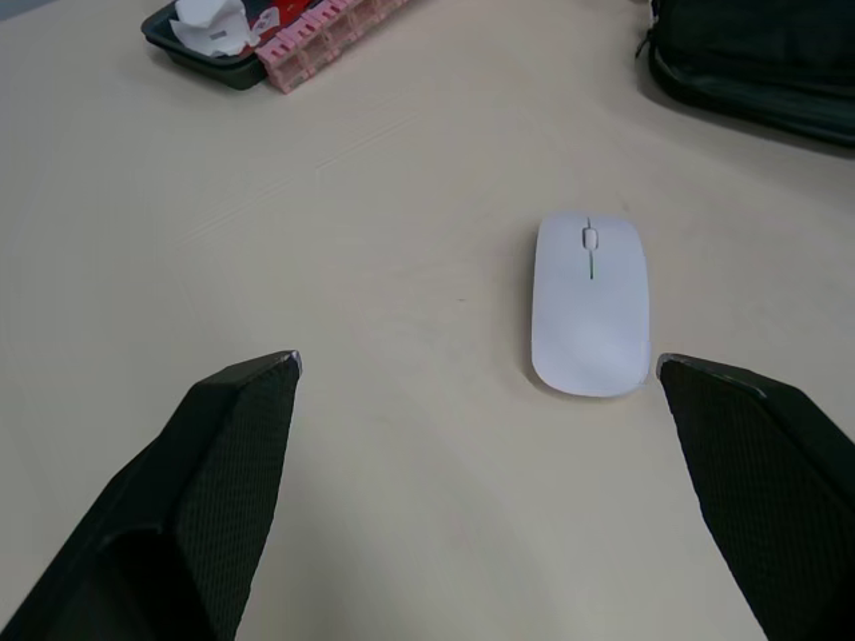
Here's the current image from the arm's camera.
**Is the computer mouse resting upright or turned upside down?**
Resting upright

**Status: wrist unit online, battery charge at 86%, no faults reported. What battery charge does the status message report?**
The status message reports a battery charge of 86%.

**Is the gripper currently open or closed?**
It is open.

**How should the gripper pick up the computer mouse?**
The gripper should grasp the mouse gently by its two long sides, avoiding pressure on the scroll wheel.

**Is the mouse seen at 591,306 more than 1 inch in width?**
yes

